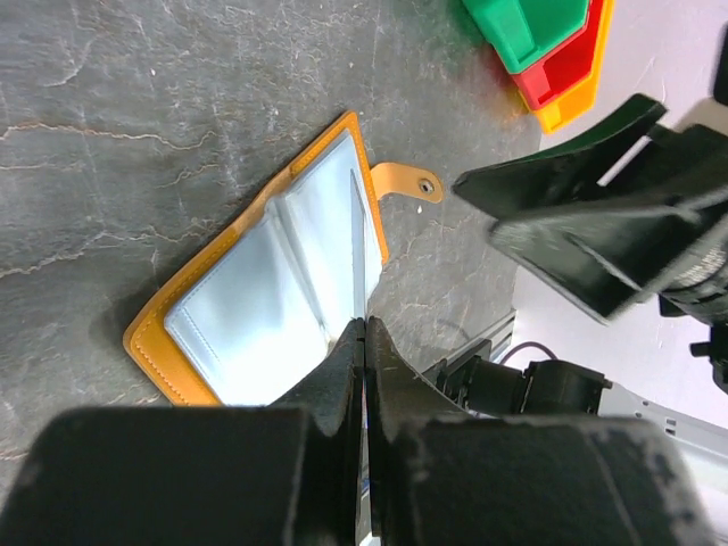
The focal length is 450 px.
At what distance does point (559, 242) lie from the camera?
0.671 feet

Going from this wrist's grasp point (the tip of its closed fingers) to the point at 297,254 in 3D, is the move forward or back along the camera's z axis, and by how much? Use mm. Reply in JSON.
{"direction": "forward", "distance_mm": 57}

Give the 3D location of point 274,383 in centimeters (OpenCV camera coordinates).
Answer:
(-4.6, 5.2, 21.1)

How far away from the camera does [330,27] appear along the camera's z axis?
0.686ft

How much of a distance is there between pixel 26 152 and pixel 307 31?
0.128m

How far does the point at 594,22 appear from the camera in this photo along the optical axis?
1.533ft

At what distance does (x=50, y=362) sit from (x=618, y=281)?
0.774 ft

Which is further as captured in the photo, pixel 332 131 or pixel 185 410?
pixel 332 131

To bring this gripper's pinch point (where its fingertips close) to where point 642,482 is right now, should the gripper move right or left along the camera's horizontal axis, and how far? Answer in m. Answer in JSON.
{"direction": "right", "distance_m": 0.021}

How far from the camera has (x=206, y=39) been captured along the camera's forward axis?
15.2 cm

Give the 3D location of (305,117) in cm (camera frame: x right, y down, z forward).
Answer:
(-3.0, -7.2, 20.5)

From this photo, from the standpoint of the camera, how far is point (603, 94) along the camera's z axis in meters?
0.704

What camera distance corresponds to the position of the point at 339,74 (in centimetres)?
22.2

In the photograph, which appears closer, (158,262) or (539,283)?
(158,262)

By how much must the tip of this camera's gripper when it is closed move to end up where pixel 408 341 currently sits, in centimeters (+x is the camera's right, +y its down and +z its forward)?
(3.4, 3.7, 22.7)

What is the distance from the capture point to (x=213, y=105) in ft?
0.526

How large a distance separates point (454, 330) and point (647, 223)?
0.988 ft

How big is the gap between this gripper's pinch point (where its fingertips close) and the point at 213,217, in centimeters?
7.4

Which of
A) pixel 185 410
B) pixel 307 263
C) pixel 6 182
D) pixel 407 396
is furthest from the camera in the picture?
pixel 307 263

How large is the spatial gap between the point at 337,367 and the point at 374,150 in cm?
19.0

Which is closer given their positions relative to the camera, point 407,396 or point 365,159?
point 407,396

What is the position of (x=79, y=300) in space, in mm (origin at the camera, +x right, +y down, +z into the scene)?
(-87, 8, 132)

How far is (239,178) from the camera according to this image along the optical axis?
178 millimetres

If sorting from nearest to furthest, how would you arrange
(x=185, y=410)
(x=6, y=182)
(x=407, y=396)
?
1. (x=185, y=410)
2. (x=407, y=396)
3. (x=6, y=182)

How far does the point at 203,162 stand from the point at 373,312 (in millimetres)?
173

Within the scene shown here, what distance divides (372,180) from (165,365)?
16.1cm

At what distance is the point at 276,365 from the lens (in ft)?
0.685
